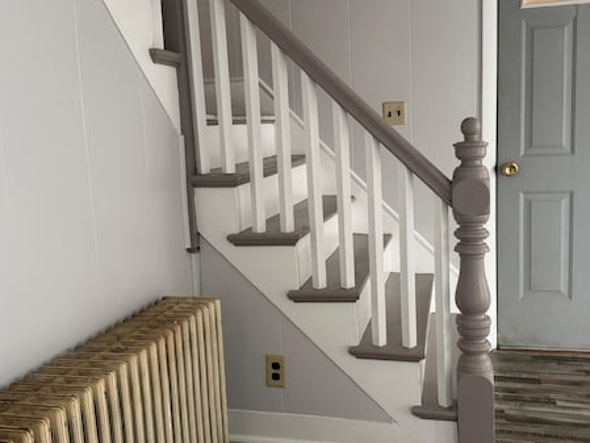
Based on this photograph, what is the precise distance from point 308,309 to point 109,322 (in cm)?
71

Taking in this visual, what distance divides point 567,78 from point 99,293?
2.36m

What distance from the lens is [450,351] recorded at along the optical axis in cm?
245

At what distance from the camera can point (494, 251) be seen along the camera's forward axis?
306cm

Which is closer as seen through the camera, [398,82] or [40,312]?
[40,312]

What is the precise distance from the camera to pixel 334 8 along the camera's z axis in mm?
3020

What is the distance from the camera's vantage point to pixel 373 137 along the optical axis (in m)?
2.07

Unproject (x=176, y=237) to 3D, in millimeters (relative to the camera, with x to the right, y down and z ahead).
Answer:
(-428, 56, 2192)

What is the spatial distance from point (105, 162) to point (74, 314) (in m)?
0.45

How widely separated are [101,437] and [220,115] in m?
1.23

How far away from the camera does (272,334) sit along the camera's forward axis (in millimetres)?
2257

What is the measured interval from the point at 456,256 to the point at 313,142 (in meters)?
1.36

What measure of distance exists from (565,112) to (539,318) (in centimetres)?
106

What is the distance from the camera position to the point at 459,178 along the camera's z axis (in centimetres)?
196

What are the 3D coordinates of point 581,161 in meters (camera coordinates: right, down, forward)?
(1.42, -0.30, 2.88)

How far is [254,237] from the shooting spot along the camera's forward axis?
2.18 metres

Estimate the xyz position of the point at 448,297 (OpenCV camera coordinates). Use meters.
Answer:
(0.56, 0.27, 2.13)

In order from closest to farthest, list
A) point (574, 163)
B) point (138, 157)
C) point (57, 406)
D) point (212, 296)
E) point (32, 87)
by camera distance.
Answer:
point (57, 406), point (32, 87), point (138, 157), point (212, 296), point (574, 163)

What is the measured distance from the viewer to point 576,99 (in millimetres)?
2833

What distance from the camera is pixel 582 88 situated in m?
2.82

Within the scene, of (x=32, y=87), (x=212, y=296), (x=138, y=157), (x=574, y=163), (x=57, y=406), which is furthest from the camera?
(x=574, y=163)

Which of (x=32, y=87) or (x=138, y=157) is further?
(x=138, y=157)

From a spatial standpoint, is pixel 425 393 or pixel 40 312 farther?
pixel 425 393
